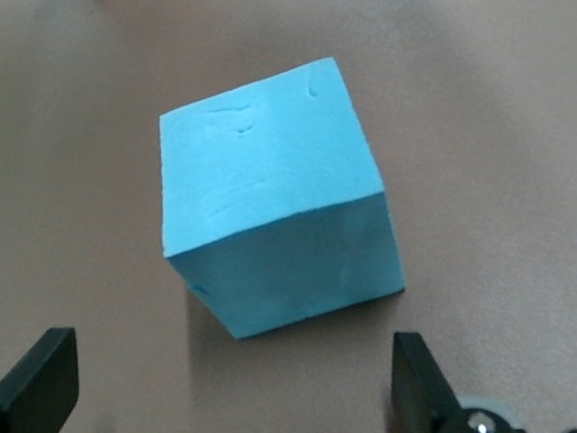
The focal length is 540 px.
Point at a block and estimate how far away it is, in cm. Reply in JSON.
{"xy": [279, 236], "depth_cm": 15.1}
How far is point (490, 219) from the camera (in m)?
0.193
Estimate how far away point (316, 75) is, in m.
0.178
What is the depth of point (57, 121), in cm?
30.1
